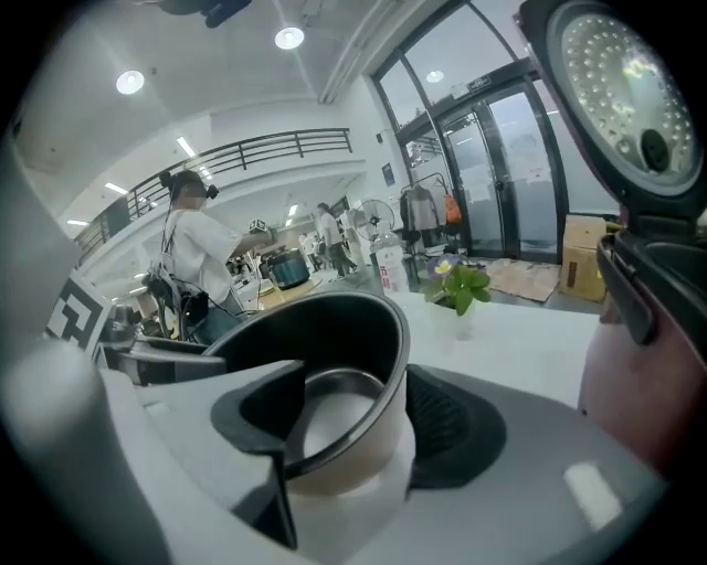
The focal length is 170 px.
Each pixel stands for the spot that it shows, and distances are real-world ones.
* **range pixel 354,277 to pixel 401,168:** 8.5 feet
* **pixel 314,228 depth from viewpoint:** 15.0 feet
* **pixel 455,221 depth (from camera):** 7.3 feet
